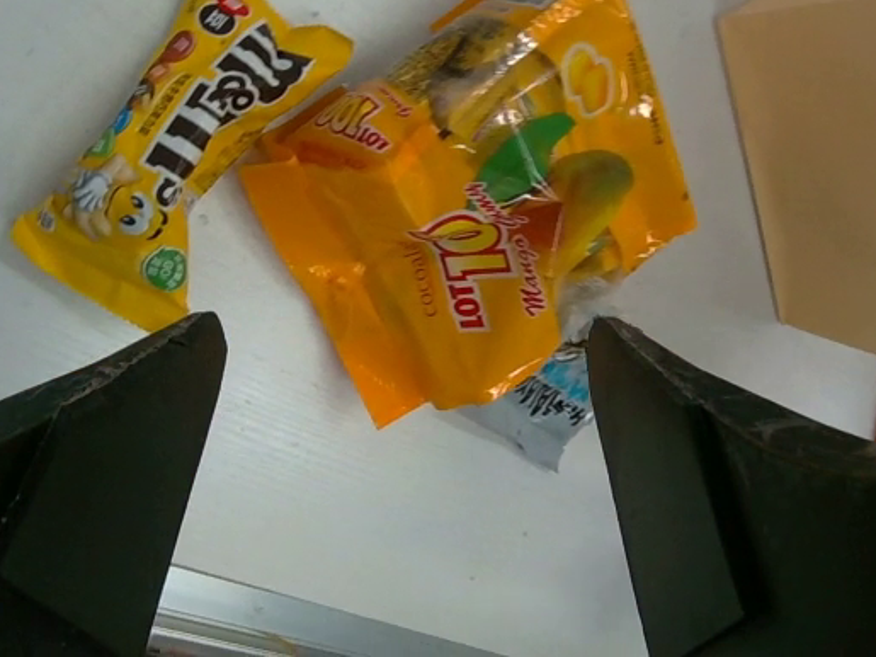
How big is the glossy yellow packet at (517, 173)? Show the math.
Actual size ~ 16.5 cm
Opposite edges: (318, 309), (653, 82)
Size in the image = sqrt((653 - 318)**2 + (309 - 82)**2) = 405 px
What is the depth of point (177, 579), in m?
0.285
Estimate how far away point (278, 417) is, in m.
0.291
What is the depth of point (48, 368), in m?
0.245
